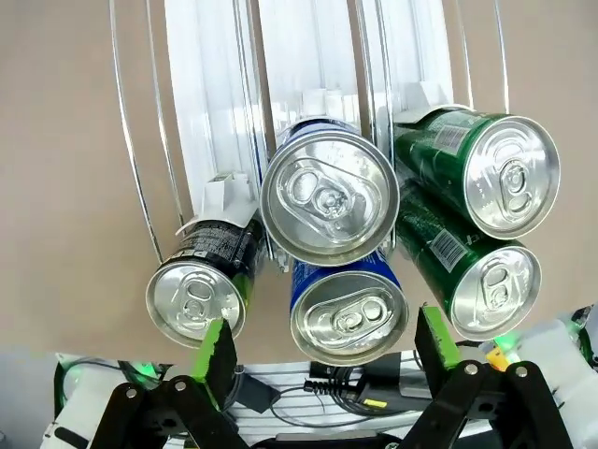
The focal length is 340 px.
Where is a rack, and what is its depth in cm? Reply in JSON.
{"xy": [258, 65], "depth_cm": 22.6}
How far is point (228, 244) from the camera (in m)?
0.180
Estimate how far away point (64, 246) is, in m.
0.285
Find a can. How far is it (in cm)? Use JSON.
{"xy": [329, 201], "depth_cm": 12.4}
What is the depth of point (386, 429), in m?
0.578
